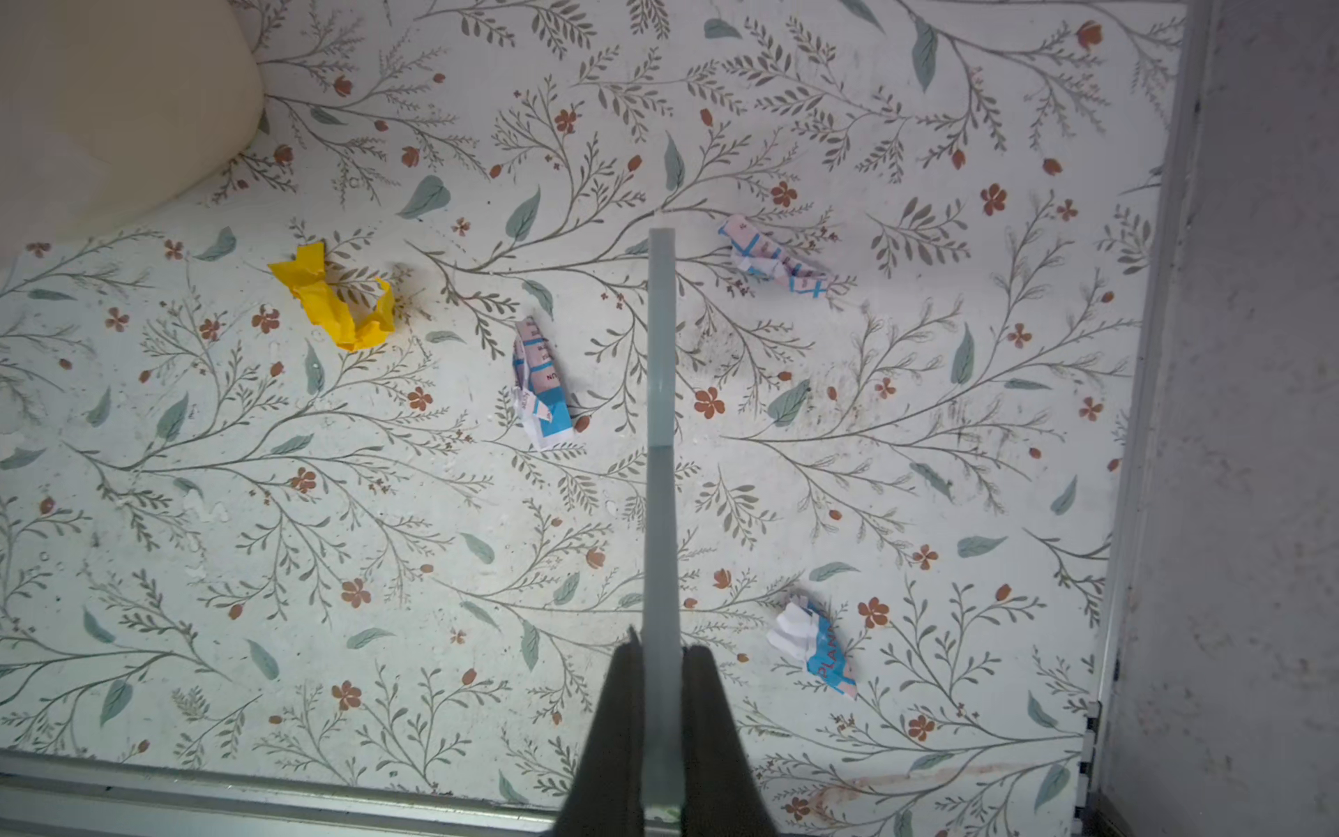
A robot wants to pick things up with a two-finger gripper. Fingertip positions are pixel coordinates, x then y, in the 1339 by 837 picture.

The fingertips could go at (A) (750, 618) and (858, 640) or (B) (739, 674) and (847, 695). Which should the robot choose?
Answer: A

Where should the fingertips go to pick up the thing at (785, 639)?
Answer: [[789, 672], [840, 605]]

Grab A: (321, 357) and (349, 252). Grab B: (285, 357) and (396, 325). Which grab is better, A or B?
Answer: A

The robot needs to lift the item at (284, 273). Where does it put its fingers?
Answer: [[338, 363], [349, 272]]

